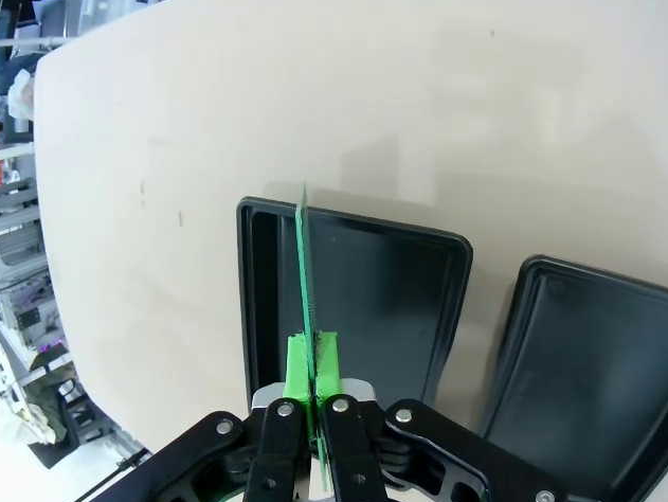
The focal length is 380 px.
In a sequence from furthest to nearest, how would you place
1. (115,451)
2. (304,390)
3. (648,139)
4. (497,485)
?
(115,451) > (648,139) > (304,390) > (497,485)

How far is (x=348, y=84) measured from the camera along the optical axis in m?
0.207

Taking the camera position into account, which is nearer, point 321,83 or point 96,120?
point 321,83

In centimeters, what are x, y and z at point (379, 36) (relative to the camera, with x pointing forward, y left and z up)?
(19.1, -2.5, 11.9)

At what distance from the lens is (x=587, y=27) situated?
5.45 inches

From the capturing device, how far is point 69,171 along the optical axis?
1.278 ft

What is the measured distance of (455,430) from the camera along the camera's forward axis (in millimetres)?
91

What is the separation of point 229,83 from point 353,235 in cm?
13.8

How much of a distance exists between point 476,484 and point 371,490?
0.087 ft

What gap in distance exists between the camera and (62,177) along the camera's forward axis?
40.2 centimetres

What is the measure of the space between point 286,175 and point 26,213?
2046 millimetres

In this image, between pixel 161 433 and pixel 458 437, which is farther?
pixel 161 433

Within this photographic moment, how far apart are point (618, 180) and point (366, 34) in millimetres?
156

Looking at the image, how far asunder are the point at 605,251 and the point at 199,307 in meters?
0.308

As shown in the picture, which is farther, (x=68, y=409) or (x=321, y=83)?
(x=68, y=409)

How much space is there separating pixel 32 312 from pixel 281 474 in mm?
2263

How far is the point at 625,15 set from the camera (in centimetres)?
12.5

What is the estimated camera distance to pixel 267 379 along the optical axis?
0.923 feet

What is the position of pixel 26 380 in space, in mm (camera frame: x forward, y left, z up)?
(1579, 1727, -714)

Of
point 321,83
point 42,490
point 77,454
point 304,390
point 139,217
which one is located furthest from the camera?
point 77,454

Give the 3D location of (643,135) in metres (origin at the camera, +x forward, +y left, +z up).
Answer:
(0.140, -0.152, 0.059)

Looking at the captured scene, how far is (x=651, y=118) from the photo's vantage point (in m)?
0.135

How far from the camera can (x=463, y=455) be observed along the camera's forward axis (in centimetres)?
8.2
